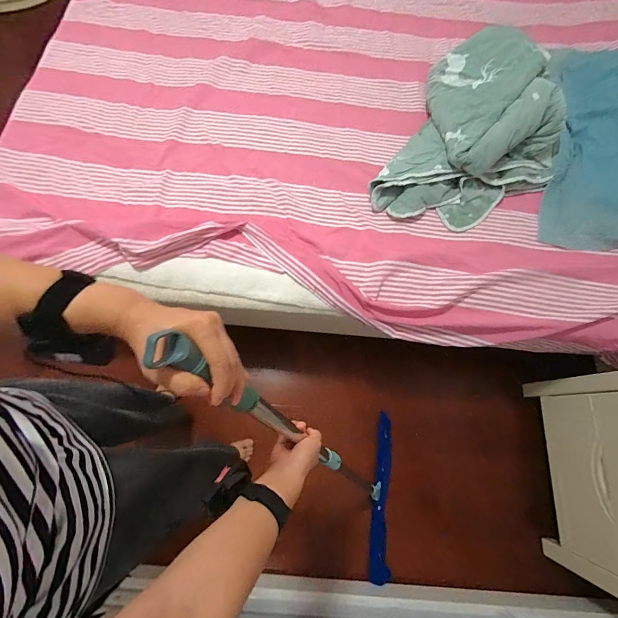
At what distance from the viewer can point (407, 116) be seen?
1024mm

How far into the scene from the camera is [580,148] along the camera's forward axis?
93.0 centimetres

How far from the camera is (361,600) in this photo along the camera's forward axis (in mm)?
1017

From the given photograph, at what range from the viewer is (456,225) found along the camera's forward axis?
89.5 cm

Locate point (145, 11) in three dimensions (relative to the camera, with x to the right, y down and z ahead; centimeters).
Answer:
(-57.0, -103.5, 113.8)

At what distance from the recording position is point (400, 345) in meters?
1.427

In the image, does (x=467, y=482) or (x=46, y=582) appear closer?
(x=46, y=582)

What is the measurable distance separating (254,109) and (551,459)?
1.537m

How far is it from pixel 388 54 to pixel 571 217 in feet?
2.573

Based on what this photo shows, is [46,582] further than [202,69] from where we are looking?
No

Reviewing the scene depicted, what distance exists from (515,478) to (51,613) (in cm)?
139.7

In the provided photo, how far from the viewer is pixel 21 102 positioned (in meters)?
0.974

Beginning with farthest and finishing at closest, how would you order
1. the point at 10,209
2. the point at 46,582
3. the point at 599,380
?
the point at 599,380
the point at 10,209
the point at 46,582

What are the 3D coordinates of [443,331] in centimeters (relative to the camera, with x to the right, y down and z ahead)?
(35.9, 6.1, 87.3)

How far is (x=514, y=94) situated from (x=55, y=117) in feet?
4.174

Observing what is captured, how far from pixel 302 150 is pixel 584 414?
4.032 ft

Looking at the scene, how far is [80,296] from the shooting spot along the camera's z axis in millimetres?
291

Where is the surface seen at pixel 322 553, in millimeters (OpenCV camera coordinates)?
(46, 801, 1074)

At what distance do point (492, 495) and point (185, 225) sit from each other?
141.0 centimetres

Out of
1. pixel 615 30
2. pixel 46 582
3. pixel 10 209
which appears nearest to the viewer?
pixel 46 582

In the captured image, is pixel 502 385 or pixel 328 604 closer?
pixel 328 604

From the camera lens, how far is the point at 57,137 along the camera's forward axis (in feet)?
3.125

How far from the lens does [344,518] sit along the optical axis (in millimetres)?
1058
